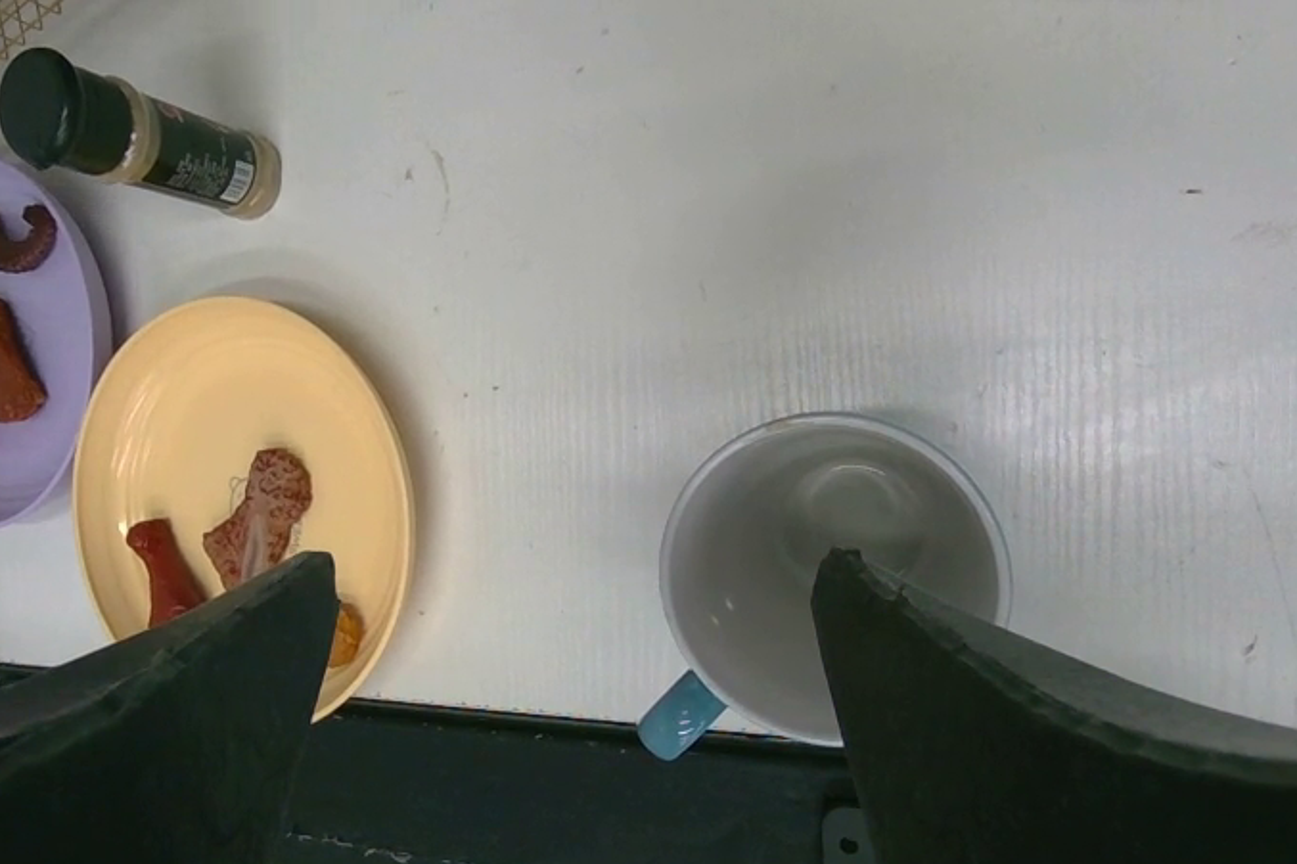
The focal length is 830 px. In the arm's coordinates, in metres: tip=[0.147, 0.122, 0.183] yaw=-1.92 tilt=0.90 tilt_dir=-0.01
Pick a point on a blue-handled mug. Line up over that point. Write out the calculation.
Blue-handled mug: at (826, 479)
Spot straight below the gripper: (681, 524)
Gap right in the picture ≈ 0.025 m
Gap up in the picture ≈ 0.006 m
Picture right, in the arm's axes = (cos(yaw), sin(yaw)) = (cos(-1.92), sin(-1.92)) = (-0.342, -0.940)
Picture up, in the arm's axes = (-sin(yaw), cos(yaw)) = (0.940, -0.342)
Move = gap right × picture right + gap up × picture up = 0.025 × (-0.342, -0.940) + 0.006 × (0.940, -0.342) = (-0.003, -0.026) m
Goal = tip + move = (0.147, 0.122) + (-0.003, -0.026) = (0.144, 0.096) m
Distance to move = √((-0.003)² + (-0.026)²) = 0.026 m
Already lined up (within 0.02 m)? 0.026 ≥ 0.02, so no
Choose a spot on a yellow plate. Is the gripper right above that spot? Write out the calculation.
Yellow plate: at (227, 384)
Spot straight below the gripper: (681, 524)
Gap right in the picture ≈ -0.252 m
Gap up in the picture ≈ 0.046 m
Picture right, in the arm's axes = (cos(yaw), sin(yaw)) = (cos(-1.92), sin(-1.92)) = (-0.342, -0.940)
Picture up, in the arm's axes = (-sin(yaw), cos(yaw)) = (0.940, -0.342)
Move = gap right × picture right + gap up × picture up = -0.252 × (-0.342, -0.940) + 0.046 × (0.940, -0.342) = (0.129, 0.221) m
Goal = tip + move = (0.147, 0.122) + (0.129, 0.221) = (0.276, 0.343) m
Distance to move = √(0.129² + 0.221²) = 0.256 m
Lined up (within 0.02 m)? 0.256 ≥ 0.02, so no
